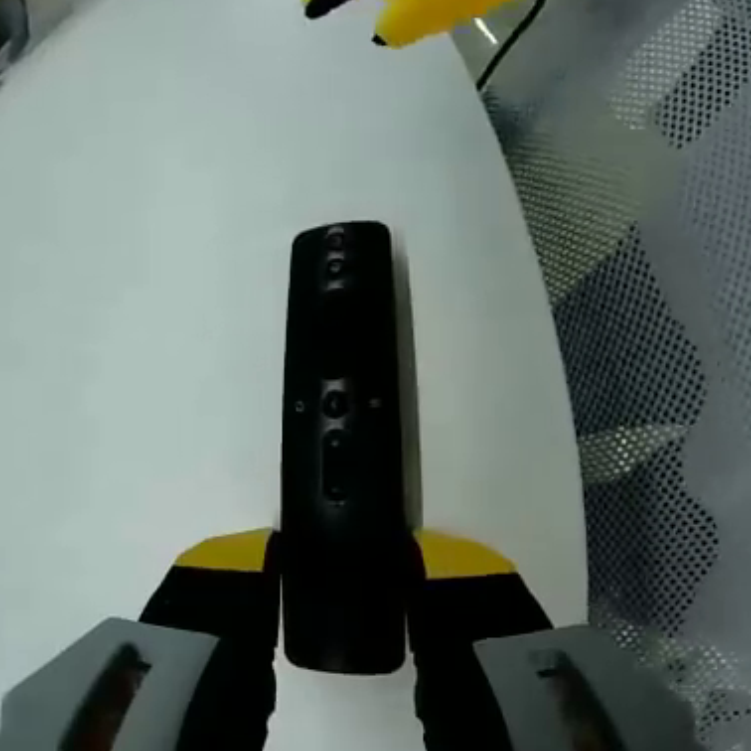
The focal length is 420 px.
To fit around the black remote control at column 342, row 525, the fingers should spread 4 cm.
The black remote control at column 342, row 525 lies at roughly 11 cm from the camera.
